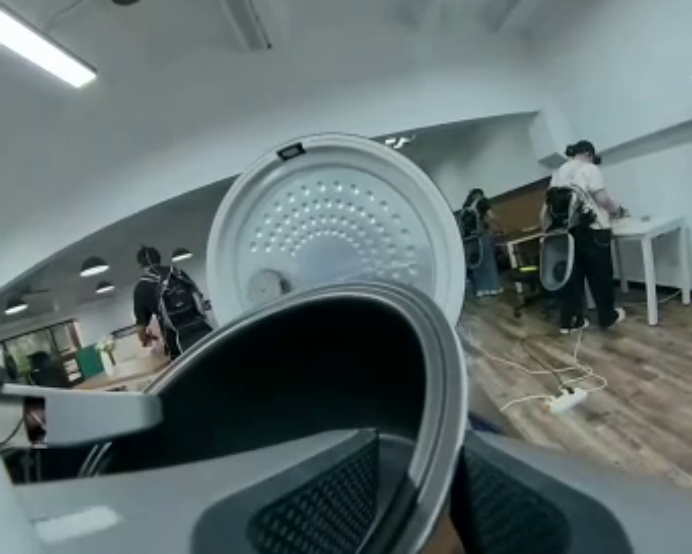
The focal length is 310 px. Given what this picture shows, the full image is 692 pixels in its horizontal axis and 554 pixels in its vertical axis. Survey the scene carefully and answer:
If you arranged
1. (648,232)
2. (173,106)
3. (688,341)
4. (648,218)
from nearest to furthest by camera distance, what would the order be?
(688,341) → (648,232) → (648,218) → (173,106)

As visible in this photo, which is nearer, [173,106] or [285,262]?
[285,262]

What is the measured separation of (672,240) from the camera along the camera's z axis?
157.2cm

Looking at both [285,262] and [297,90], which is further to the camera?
[297,90]

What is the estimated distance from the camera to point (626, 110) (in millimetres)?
1647

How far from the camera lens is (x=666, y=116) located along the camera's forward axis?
130.5 centimetres

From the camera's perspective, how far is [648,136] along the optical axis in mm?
1547

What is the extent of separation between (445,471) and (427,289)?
0.203m

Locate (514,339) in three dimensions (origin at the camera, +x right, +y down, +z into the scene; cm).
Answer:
(139.8, 53.8, 228.5)

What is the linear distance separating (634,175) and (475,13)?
7.491ft

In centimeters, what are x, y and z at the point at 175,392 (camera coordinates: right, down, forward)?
(-11.4, 7.4, 18.9)

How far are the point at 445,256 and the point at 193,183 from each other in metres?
3.168

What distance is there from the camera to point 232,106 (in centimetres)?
277.9

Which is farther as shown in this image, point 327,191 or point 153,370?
point 153,370

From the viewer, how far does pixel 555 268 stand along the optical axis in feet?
6.002

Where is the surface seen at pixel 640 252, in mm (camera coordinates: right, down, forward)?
(2580, -237, 1948)

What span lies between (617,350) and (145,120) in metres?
4.589

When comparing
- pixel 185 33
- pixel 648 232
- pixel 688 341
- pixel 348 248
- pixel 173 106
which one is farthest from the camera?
pixel 173 106

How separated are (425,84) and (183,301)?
9.352 ft

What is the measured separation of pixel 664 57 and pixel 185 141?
4.077 metres

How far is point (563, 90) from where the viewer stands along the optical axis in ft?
7.362

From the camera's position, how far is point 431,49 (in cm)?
259.6

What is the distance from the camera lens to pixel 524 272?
2.787 metres
